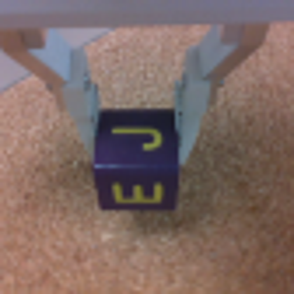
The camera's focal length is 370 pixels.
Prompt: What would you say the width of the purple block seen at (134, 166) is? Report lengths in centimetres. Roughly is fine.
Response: Approximately 3 cm.

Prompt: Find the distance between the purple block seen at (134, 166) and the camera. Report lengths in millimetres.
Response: Approximately 154 mm.

